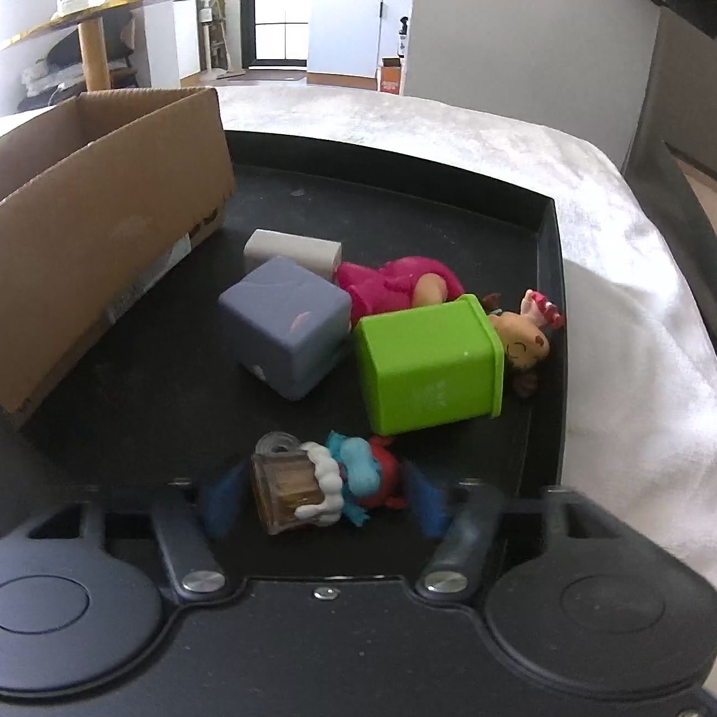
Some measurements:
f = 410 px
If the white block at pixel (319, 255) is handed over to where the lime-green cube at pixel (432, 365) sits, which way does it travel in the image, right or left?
right
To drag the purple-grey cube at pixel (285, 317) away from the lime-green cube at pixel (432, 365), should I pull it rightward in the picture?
no
